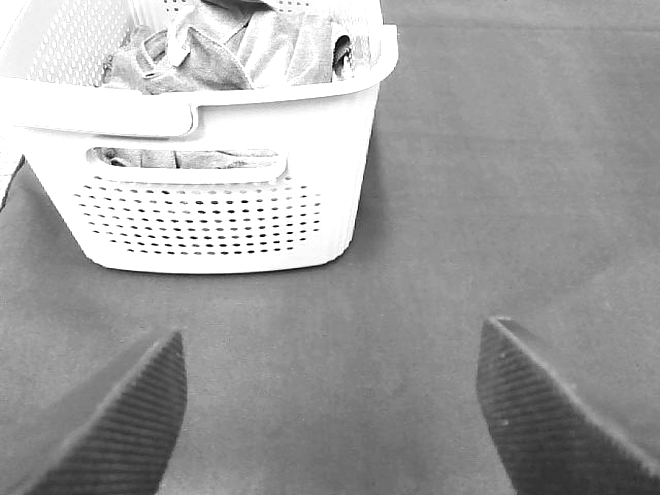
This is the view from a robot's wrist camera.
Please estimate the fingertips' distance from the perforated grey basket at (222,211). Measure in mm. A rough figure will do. 261
